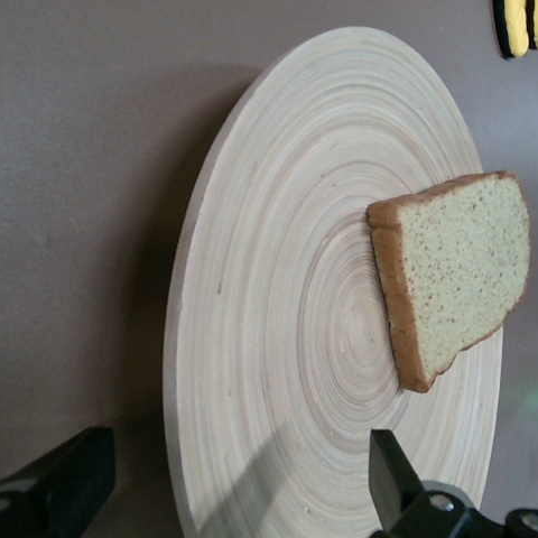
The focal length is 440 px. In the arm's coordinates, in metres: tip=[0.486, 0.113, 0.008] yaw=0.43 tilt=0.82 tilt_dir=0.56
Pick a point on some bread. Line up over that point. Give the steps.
Bread: at (457, 269)
Where the gripper would land: (242, 438)
Offset right in the picture ~ 0.161 m
Offset up in the picture ~ 0.064 m
Picture right, in the arm's axes = (cos(yaw), sin(yaw)) = (cos(0.43), sin(0.43)) = (0.909, 0.417)
Picture up, in the arm's axes = (-sin(yaw), cos(yaw)) = (-0.417, 0.909)
Move = offset right * picture right + offset up * picture up = 0.161 * (0.909, 0.417) + 0.064 * (-0.417, 0.909) = (0.120, 0.125) m
Goal = tip + move = (0.486, 0.113) + (0.120, 0.125) = (0.606, 0.238) m
Length of the move = sqrt(0.120**2 + 0.125**2) = 0.173 m
Lined up before moving (within 0.02 m)? 0.173 >= 0.02, so no
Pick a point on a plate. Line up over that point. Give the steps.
Plate: at (289, 280)
Where the gripper would land: (242, 438)
Offset right in the picture ~ 0.029 m
Offset up in the picture ~ 0.059 m
Picture right, in the arm's axes = (cos(yaw), sin(yaw)) = (cos(0.43), sin(0.43)) = (0.909, 0.417)
Picture up, in the arm's axes = (-sin(yaw), cos(yaw)) = (-0.417, 0.909)
Move = offset right * picture right + offset up * picture up = 0.029 * (0.909, 0.417) + 0.059 * (-0.417, 0.909) = (0.002, 0.066) m
Goal = tip + move = (0.486, 0.113) + (0.002, 0.066) = (0.488, 0.179) m
Length of the move = sqrt(0.002**2 + 0.066**2) = 0.066 m
Lined up before moving (within 0.02 m)? 0.066 >= 0.02, so no
